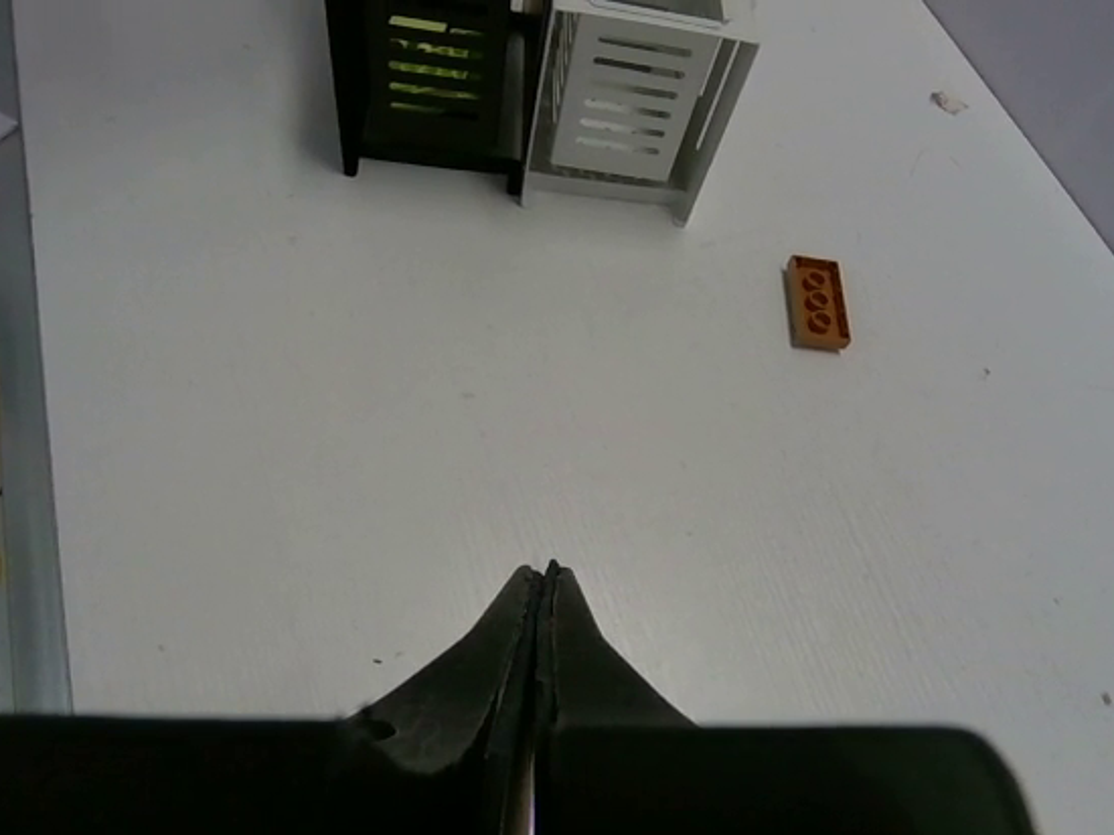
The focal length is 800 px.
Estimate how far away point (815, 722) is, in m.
0.384
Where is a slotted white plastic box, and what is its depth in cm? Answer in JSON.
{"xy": [643, 76], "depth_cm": 42.8}
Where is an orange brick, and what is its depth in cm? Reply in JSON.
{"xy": [813, 282], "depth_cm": 50.0}
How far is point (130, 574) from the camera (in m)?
0.359
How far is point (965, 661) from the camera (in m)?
0.413
